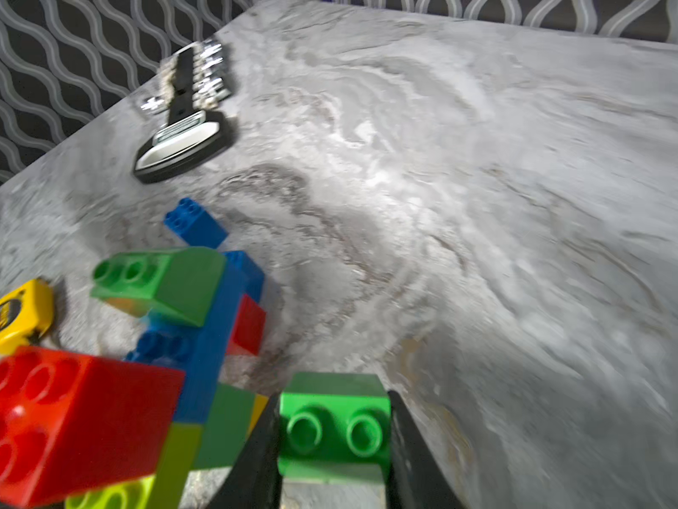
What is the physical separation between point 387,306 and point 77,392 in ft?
0.56

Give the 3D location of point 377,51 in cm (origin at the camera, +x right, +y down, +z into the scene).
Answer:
(5.1, -25.6, 38.1)

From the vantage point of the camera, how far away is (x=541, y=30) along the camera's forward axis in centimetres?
32.4

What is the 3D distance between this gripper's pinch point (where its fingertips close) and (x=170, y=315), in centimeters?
7.2

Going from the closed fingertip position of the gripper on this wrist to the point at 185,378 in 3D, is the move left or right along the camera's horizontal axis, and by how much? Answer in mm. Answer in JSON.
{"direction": "left", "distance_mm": 59}

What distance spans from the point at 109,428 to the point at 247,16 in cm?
69.7

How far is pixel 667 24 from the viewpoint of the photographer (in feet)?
0.94

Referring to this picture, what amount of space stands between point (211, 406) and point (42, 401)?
64 mm

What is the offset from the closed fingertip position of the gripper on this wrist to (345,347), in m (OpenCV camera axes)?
(0.005, 0.012, 0.105)

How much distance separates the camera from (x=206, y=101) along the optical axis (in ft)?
1.29

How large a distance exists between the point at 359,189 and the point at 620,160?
20.3cm

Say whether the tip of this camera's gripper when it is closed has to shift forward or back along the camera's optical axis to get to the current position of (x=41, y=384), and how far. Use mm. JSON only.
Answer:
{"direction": "back", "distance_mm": 17}

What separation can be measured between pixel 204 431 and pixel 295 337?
3.78 inches

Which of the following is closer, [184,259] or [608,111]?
[184,259]

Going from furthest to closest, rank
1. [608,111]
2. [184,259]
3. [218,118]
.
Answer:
[218,118] → [608,111] → [184,259]

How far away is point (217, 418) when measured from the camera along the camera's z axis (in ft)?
0.43

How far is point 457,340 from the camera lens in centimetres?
18.8

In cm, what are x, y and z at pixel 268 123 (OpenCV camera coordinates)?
(-9.0, -15.5, 35.7)

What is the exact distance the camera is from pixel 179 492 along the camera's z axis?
0.11 metres

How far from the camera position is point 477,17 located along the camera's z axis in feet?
1.27

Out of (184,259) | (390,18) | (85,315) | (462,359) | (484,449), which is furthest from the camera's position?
(390,18)

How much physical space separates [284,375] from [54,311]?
260mm

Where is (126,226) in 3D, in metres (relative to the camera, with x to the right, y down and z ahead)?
(-0.244, -0.030, 0.322)

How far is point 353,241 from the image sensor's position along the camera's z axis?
0.24 metres

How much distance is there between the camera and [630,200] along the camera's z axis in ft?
0.68

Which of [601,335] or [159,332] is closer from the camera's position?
[159,332]

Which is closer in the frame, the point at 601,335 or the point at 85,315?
the point at 601,335
